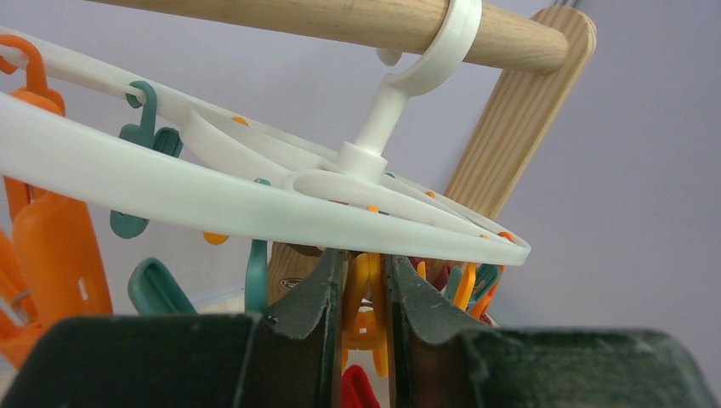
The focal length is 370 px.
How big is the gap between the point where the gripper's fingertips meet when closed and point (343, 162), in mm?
45

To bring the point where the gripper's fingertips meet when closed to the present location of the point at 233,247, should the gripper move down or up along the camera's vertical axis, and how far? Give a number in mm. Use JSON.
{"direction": "down", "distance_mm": 54}

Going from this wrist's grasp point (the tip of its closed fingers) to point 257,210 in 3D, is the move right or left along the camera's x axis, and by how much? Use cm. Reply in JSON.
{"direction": "left", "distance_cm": 2.3}

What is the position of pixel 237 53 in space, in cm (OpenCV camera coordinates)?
(-15.2, -17.7, 43.0)

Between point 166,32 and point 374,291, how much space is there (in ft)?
1.27

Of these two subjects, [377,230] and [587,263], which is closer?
[377,230]

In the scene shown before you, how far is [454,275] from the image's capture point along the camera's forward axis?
19.4cm

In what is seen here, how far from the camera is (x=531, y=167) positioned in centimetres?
81.2

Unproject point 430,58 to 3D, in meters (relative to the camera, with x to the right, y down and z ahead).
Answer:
(0.026, -0.059, 0.148)

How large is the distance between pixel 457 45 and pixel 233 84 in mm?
373

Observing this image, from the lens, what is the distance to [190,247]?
56.6cm

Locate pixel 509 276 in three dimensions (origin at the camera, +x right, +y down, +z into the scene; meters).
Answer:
(0.346, 0.175, 0.886)

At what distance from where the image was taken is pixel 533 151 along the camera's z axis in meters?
0.27

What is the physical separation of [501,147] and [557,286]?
0.66 m

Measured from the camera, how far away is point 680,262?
0.64m

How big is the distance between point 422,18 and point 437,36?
0.034ft

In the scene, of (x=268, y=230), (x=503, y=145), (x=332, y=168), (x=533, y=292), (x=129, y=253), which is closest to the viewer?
(x=268, y=230)

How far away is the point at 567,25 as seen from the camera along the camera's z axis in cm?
23.0

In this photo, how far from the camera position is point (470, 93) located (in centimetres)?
75.3

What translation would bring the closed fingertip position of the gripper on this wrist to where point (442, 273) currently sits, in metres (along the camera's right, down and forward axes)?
(0.044, 0.020, 0.061)

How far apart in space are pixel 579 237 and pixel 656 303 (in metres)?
0.17

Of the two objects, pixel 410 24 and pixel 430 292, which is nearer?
pixel 430 292

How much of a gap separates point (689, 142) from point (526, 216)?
1.035ft

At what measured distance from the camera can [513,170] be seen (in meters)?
0.27

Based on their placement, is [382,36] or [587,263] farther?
[587,263]

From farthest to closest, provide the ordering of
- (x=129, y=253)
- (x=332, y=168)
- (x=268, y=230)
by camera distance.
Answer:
(x=129, y=253)
(x=332, y=168)
(x=268, y=230)

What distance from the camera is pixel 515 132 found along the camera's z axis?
0.26 m
